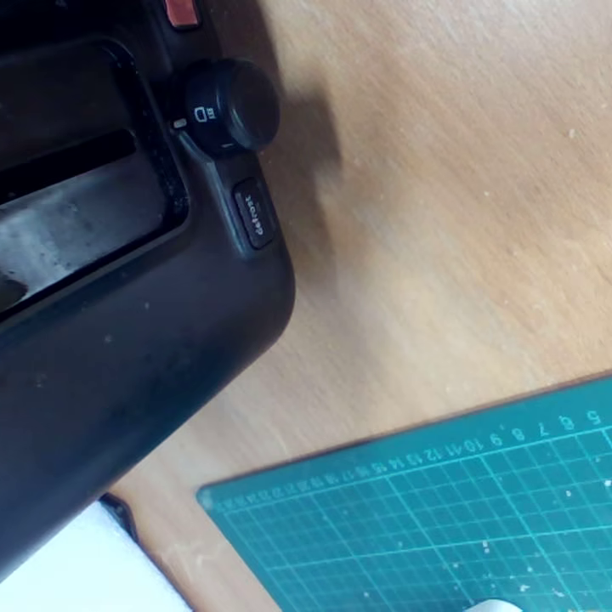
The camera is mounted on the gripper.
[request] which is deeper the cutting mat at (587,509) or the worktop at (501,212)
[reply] the cutting mat
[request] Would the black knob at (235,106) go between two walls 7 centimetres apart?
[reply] yep
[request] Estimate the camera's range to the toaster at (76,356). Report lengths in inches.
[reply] 7.7 inches
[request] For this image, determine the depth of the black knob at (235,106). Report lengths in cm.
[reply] 23.1 centimetres
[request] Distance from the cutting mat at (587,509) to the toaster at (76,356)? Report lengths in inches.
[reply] 10.3 inches
